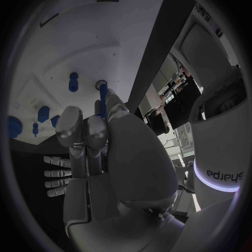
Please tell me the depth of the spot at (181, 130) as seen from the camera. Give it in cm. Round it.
The depth of the spot at (181, 130) is 228 centimetres.
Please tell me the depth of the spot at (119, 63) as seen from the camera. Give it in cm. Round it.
The depth of the spot at (119, 63) is 10 centimetres.
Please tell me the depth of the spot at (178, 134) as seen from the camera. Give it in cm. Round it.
The depth of the spot at (178, 134) is 238 centimetres.
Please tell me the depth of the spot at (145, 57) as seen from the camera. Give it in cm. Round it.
The depth of the spot at (145, 57) is 11 centimetres.
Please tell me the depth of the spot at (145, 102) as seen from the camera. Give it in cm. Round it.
The depth of the spot at (145, 102) is 137 centimetres.
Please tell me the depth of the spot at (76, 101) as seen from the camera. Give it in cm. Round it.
The depth of the spot at (76, 101) is 12 centimetres.
